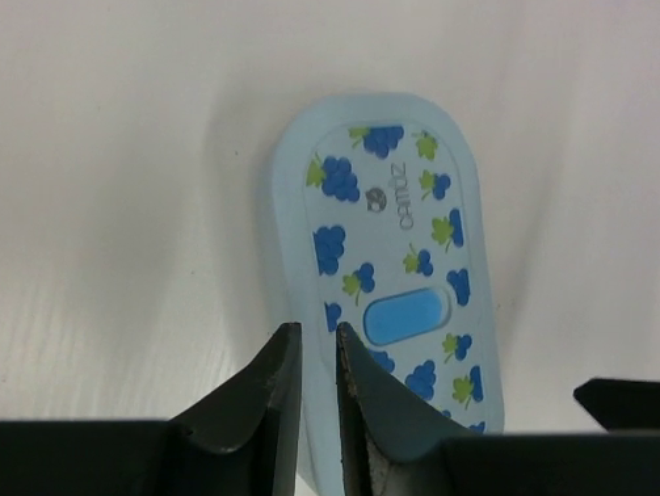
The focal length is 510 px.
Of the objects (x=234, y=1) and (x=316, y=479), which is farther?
(x=234, y=1)

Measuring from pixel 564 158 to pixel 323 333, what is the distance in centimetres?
22.0

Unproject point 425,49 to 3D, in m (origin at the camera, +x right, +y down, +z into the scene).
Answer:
(0.053, -0.109, 0.288)

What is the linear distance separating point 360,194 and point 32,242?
0.135m

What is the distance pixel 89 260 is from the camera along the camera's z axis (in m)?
0.213

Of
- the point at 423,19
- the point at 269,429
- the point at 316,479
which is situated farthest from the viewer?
the point at 423,19

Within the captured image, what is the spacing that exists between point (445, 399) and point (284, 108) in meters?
0.157

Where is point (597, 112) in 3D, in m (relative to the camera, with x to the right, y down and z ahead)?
(0.176, -0.089, 0.344)

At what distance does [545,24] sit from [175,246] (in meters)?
0.264

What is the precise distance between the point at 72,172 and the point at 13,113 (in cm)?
3.1

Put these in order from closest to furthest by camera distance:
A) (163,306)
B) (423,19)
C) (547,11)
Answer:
(163,306) < (423,19) < (547,11)

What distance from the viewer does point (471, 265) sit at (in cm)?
23.8

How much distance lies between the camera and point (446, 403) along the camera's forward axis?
0.229 metres

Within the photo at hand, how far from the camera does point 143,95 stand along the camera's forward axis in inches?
8.83

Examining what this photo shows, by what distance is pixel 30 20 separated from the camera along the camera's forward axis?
0.207 meters

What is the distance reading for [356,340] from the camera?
0.128 metres

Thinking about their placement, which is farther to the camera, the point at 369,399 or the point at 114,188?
the point at 114,188

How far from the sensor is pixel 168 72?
22.9cm

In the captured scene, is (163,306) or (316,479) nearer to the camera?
(316,479)

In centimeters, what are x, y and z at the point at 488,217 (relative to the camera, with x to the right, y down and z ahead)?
(9.3, -1.8, 30.3)

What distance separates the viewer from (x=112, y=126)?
219 mm

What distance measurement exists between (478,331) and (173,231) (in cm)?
14.6

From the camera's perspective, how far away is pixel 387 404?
3.41 inches
